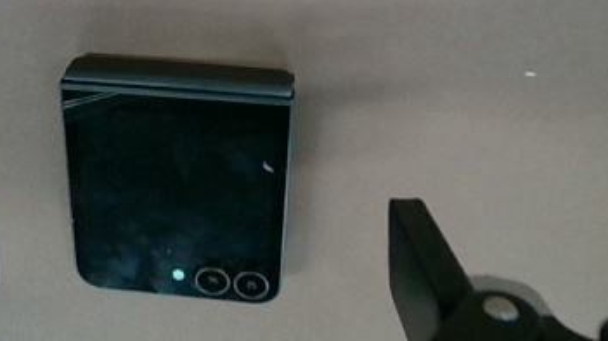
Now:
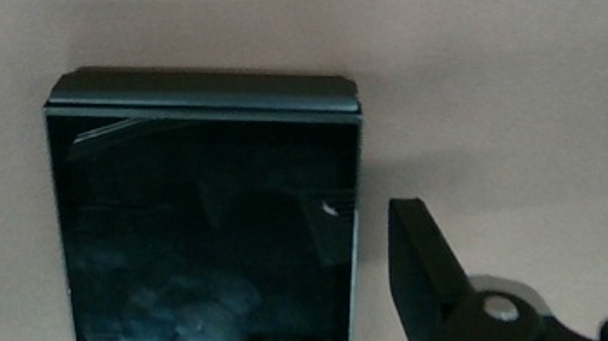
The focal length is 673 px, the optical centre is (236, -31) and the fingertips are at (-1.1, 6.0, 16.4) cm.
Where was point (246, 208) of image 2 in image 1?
[207, 164]
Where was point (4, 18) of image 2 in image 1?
[30, 13]
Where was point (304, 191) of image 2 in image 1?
[250, 153]
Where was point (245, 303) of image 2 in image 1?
[204, 235]
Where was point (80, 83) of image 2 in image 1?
[87, 66]
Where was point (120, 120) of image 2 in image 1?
[116, 95]
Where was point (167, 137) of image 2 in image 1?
[151, 109]
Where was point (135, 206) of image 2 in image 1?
[125, 159]
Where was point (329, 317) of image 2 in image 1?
[267, 247]
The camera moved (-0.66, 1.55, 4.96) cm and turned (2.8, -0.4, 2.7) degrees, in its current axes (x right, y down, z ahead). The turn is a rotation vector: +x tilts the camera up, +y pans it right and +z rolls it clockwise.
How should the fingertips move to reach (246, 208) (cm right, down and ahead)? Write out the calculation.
Match in image 1: (207, 164)
Lens distortion: small
Corrected for the turn = (207, 164) rotated by (-2.8, 0.4, -2.7) degrees = (221, 201)
Disparity in x = 221 - 246 = -25 px
Pixels from centre = 221 - 236 = -15 px
Depth = (focal length * move right - pixels from centre * move ahead) / disparity = (673 * (-0.66) - (-15) * 4.96) / (-25) = (-444.18 - (-74.4)) / (-25) = -369.78 / (-25) = 14.8 cm
Right of the camera = (x - centre x) * depth / focal length = (246 - 236) * 14.8 / 673 = 0.2 cm
Down from the camera = (y - centre y) * depth / focal length = (208 - (-31)) * 14.8 / 673 = 5.3 cm
From the fingertips = (right, down, depth) - fingertips = (0.2, 5.3, 14.8) - (-1.1, 6.0, 16.4) = (1.3, -0.7, -1.6) cm
Is that point where the fingertips would close? yes
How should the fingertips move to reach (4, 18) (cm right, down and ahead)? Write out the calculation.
Match in image 1: (30, 13)
Lens distortion: small
Corrected for the turn = (30, 13) rotated by (-2.8, 0.4, -2.7) degrees = (37, 56)
Disparity in y = 56 - 18 = 38 px
Pixels from centre = 56 - (-31) = 87 px
Depth = (focal length * move down - pixels from centre * move ahead) / disparity = (673 * 1.55 - 87 * 4.96) / 38 = (1043.15 - 431.52) / 38 = 611.63 / 38 = 16.1 cm
Right of the camera = (x - centre x) * depth / focal length = (4 - 236) * 16.1 / 673 = -5.6 cm
Down from the camera = (y - centre y) * depth / focal length = (18 - (-31)) * 16.1 / 673 = 1.2 cm
From the fingertips = (right, down, depth) - fingertips = (-5.6, 1.2, 16.1) - (-1.1, 6.0, 16.4) = (-4.5, -4.8, -0.3) cm
Is that point where the fingertips would close? no
